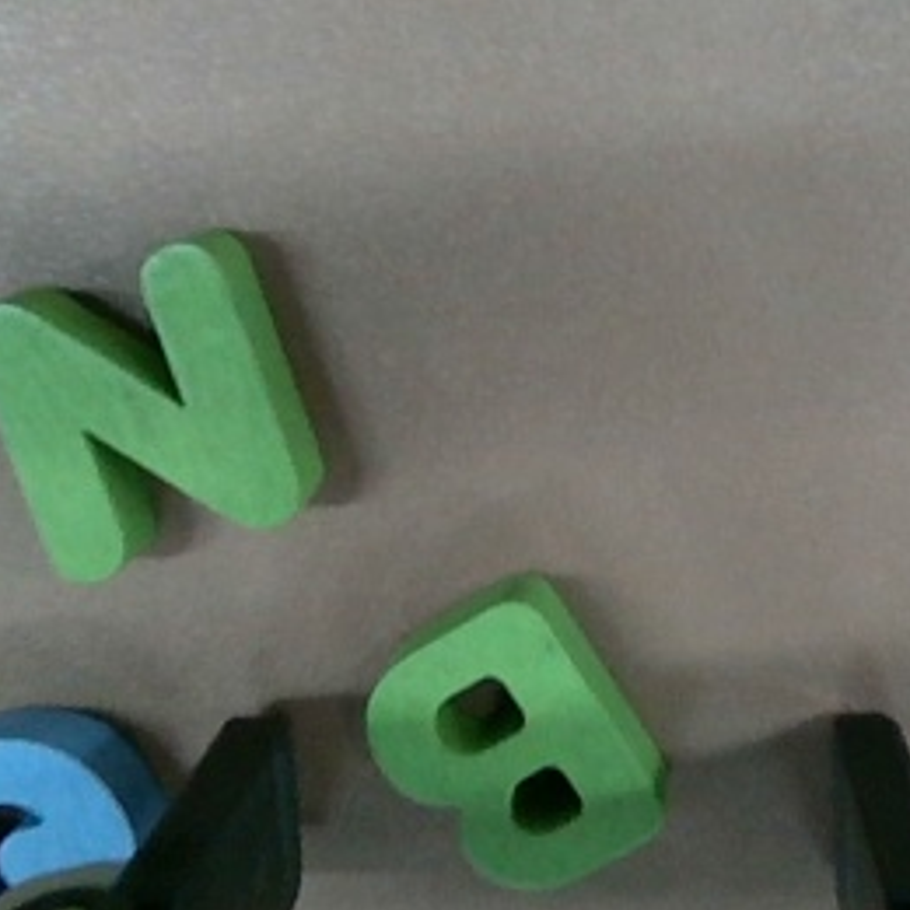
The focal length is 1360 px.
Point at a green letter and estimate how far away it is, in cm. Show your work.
Pixel: (99, 411)
Edges: (11, 459), (284, 361)
Apparent span = sqrt((284 - 11)^2 + (459 - 361)^2) = 290 px
Actual span: about 3.1 cm
Distance from the camera = focal length * actual span / apparent span = 1360 * 3.1 / 290 = 14.5 cm
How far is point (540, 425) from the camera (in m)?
0.148
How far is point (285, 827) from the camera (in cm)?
15.1
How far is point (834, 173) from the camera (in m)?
0.142
